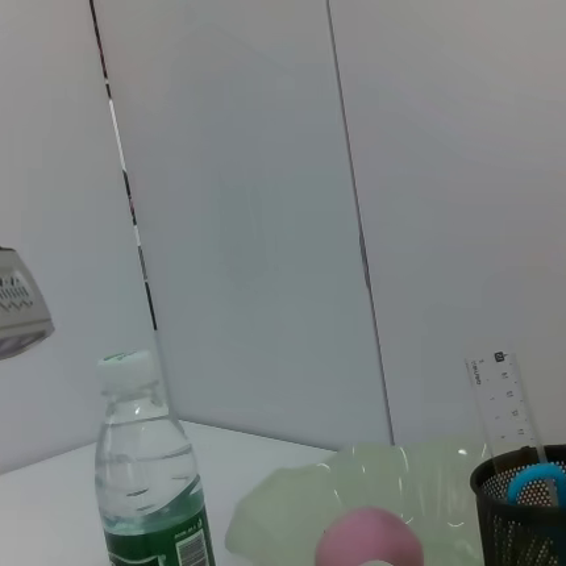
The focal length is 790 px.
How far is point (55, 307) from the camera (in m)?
0.96
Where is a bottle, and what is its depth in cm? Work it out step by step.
Position in the image: (150, 494)
Edges: (98, 505), (202, 487)
Apparent size = √((202 − 98)² + (505 − 487)²) = 106 px
Actual size ≈ 5.9 cm
Distance from the camera = focal length × actual size ÷ apparent size = 790 × 5.9 ÷ 106 = 44.0 cm
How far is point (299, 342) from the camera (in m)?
0.81
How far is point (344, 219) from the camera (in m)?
0.72
